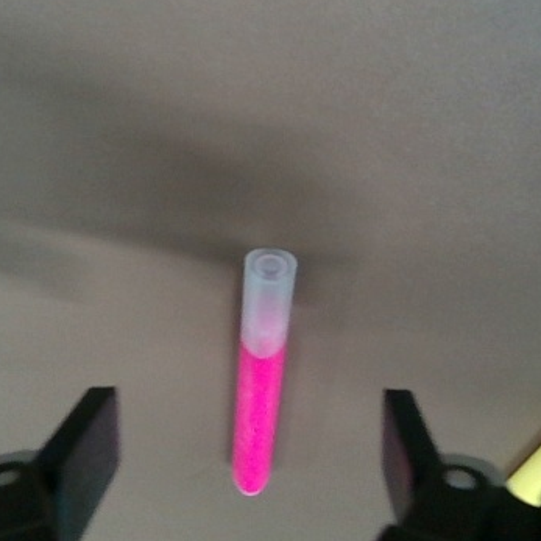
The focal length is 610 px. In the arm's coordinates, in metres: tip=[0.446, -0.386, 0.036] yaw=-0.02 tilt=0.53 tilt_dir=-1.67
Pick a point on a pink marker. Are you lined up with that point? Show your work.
Pink marker: pixel (259, 412)
Spot straight below the gripper: (258, 340)
Offset right in the picture ≈ -0.002 m
Offset up in the picture ≈ -0.042 m
Picture right, in the arm's axes = (cos(yaw), sin(yaw)) = (cos(-0.02), sin(-0.02)) = (1.000, -0.020)
Picture up, in the arm's axes = (-sin(yaw), cos(yaw)) = (0.020, 1.000)
Move = offset right × picture right + offset up × picture up = -0.002 × (1.000, -0.020) + (-0.042) × (0.020, 1.000) = (-0.003, -0.042) m
New position = tip + move = (0.446, -0.386) + (-0.003, -0.042) = (0.443, -0.428) m
Distance to move = √((-0.003)² + (-0.042)²) = 0.042 m
Lined up (within 0.02 m)? 0.042 ≥ 0.02, so no
